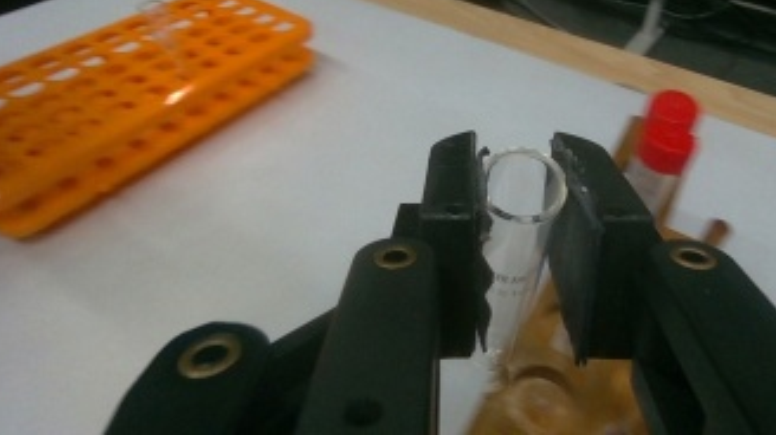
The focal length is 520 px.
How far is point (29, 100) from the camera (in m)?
0.323
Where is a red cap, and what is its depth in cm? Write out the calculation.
Pixel: (668, 145)
Edge pixels: (642, 141), (689, 156)
Size in pixels = √((689 − 642)² + (156 − 141)²) = 49 px
True size ≈ 1.7 cm
Distance = focal length × true size ÷ size in pixels = 520 × 1.7 ÷ 49 = 18.0 cm
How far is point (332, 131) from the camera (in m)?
0.385
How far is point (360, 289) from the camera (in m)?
0.064
